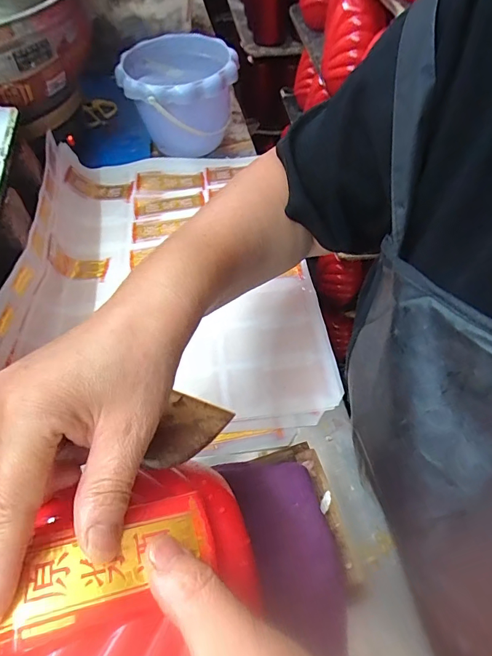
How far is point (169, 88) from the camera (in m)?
0.547
